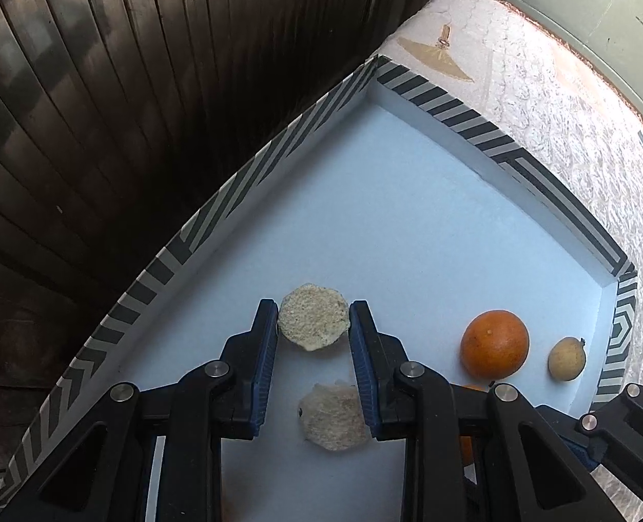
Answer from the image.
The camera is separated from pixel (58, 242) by 16.1 cm.
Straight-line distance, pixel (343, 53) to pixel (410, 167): 40.9 cm.
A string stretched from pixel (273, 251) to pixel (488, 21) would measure 40.7 cm.
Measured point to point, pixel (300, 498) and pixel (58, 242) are 21.2 cm apart.
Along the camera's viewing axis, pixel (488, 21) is 27.7 cm out.
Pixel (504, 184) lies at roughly 16.7 cm from the camera.
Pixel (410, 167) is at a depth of 16.9 cm.
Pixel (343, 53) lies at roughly 45.1 cm from the camera.
